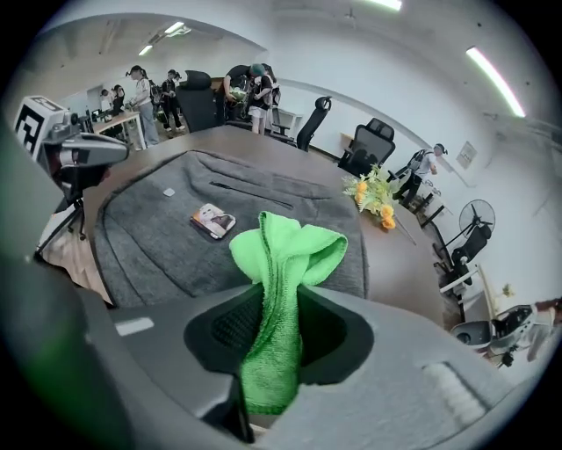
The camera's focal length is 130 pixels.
Q: Based on this photo, what's the distance between the surface at [240, 228] and the surface at [244, 118] in cm?
A: 388.3cm.
Q: What's the straight distance from the surface at [267, 290] over to the surface at [291, 337] in cm?
A: 4.0cm.
Q: depth from camera for the surface at [244, 118]
Measure in cm.
A: 287.7cm.
Q: nearer the camera? the surface at [240, 228] or the surface at [267, 290]
A: The surface at [267, 290].
Q: dist the surface at [277, 338] to the surface at [330, 239] in cm?
A: 8.8cm.
Q: Give me the depth of the surface at [265, 196]. Measure in cm.
A: 23.6cm.
Q: Range to the surface at [330, 239] in cm?
A: 10.8cm.
Q: What's the camera's distance to the surface at [291, 337] in cm?
A: 7.9cm.
